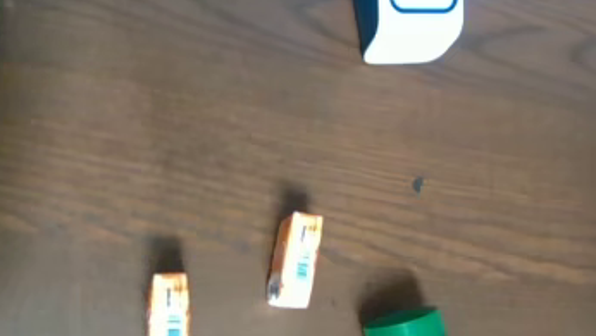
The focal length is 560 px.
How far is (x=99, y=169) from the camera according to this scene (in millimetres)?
464

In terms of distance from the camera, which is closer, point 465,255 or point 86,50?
point 86,50

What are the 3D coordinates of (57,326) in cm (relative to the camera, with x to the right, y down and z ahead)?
(-19.0, 12.5, 42.6)

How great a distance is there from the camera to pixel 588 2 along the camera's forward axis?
68.8 cm

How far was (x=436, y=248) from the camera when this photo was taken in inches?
21.56

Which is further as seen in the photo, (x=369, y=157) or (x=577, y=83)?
(x=577, y=83)

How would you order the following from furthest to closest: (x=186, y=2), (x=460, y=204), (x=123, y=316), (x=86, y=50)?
(x=460, y=204) → (x=186, y=2) → (x=86, y=50) → (x=123, y=316)

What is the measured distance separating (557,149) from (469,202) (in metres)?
0.130

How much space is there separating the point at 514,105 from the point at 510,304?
209 mm

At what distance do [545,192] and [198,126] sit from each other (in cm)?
36.6

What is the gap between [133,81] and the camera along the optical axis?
492 mm

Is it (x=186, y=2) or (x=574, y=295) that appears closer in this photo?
(x=186, y=2)

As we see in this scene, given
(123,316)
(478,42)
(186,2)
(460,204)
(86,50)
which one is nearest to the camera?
(123,316)

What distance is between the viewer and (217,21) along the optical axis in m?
0.532

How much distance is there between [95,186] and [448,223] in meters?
0.334

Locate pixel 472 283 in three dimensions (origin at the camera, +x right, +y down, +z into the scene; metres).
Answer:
(0.167, 0.112, 0.552)

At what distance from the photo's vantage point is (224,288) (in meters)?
0.475

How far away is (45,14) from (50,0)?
0.047 ft

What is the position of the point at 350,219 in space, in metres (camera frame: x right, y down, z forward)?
(0.047, 0.048, 0.527)

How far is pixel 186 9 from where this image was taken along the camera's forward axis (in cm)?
52.5

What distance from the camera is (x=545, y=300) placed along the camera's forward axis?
57.2 centimetres

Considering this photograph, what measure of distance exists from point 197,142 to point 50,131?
12.5cm

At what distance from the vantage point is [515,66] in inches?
24.84
